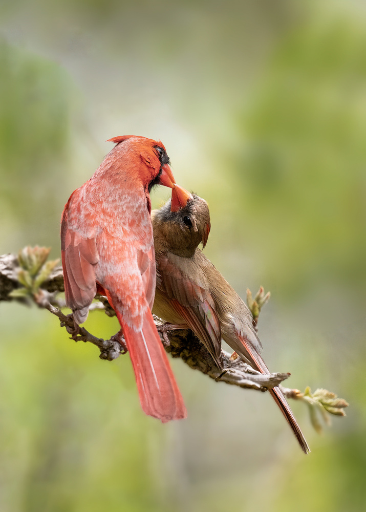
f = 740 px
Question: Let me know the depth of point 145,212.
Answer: I'd say 48 centimeters.

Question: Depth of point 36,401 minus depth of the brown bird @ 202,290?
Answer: Something like 17 centimeters.

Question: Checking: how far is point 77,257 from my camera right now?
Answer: Around 45 centimeters.

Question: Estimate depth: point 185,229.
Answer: That's 52 centimeters.

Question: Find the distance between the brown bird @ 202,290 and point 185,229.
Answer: That's roughly 4 centimeters.

